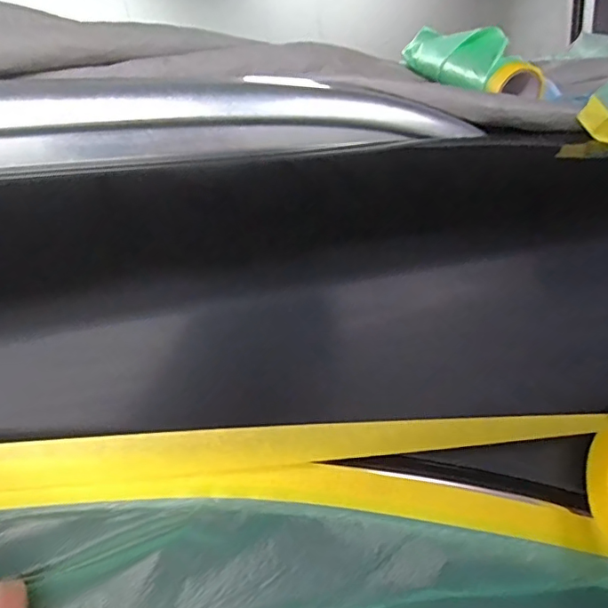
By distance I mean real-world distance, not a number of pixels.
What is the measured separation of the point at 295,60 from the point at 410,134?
120mm

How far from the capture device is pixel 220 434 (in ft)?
0.614

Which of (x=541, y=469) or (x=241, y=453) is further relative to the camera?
(x=541, y=469)

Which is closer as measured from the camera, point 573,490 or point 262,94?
point 573,490

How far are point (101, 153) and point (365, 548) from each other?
0.209 m

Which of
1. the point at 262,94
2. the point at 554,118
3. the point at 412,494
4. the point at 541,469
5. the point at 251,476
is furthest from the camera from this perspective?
the point at 554,118

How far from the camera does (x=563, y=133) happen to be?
34.0 cm

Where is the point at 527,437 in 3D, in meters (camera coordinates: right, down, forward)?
(0.092, 0.055, 0.212)

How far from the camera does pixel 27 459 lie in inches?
6.63

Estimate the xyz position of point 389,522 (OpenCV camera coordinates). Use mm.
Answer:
(34, 87, 205)

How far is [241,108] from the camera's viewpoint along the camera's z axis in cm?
26.4

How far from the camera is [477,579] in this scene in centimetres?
21.4

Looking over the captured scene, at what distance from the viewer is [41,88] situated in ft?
0.771

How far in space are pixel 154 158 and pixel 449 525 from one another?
216 millimetres

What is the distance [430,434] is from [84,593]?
0.447 feet

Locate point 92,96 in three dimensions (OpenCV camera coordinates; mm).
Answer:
(-98, -96, 238)

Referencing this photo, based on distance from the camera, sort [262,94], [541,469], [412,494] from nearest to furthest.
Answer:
[412,494] → [541,469] → [262,94]

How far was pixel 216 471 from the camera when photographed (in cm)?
18.6

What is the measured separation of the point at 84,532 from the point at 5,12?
280 millimetres

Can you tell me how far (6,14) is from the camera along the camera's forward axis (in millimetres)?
286

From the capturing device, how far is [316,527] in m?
0.196

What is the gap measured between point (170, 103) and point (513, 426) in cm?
21.7

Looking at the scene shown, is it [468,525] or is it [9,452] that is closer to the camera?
[9,452]
